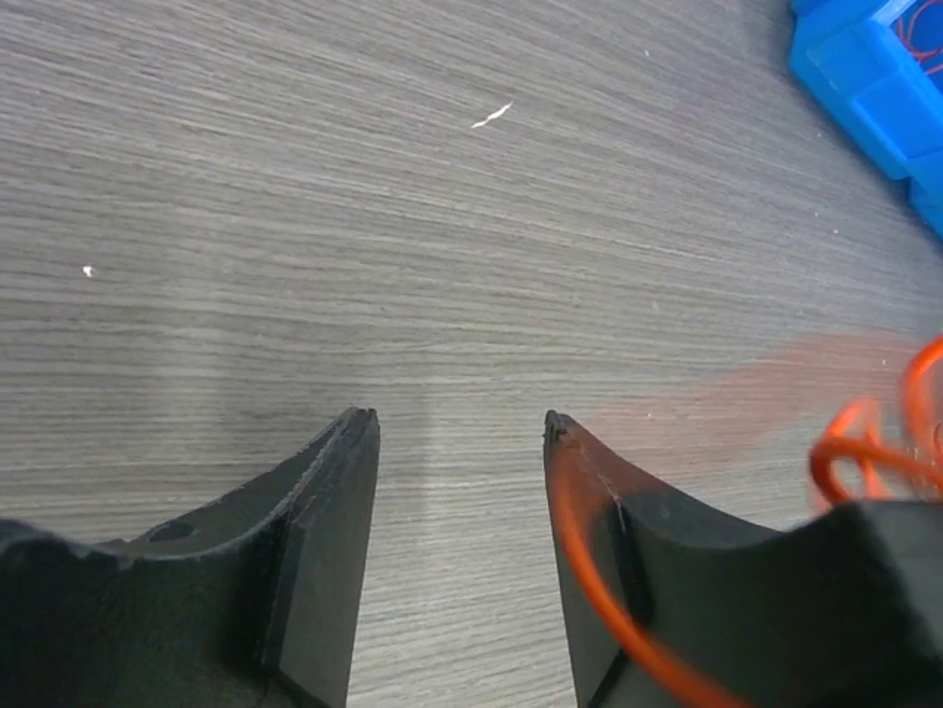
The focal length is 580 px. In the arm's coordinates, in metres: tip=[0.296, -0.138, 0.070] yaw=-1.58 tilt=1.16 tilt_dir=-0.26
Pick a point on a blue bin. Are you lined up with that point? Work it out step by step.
Blue bin: pixel (865, 55)
Going straight down, the gripper lands at: (382, 441)
Offset right in the picture ≈ 0.258 m
Offset up in the picture ≈ 0.219 m
Picture right, in the arm's axes = (cos(yaw), sin(yaw)) = (cos(-1.58), sin(-1.58)) = (-0.009, -1.000)
Picture up, in the arm's axes = (-sin(yaw), cos(yaw)) = (1.000, -0.009)
Move = offset right × picture right + offset up × picture up = 0.258 × (-0.009, -1.000) + 0.219 × (1.000, -0.009) = (0.217, -0.260) m
New position = tip + move = (0.296, -0.138) + (0.217, -0.260) = (0.513, -0.398) m
Distance to move = √(0.217² + (-0.260)²) = 0.339 m
Lined up (within 0.02 m)? 0.339 ≥ 0.02, so no
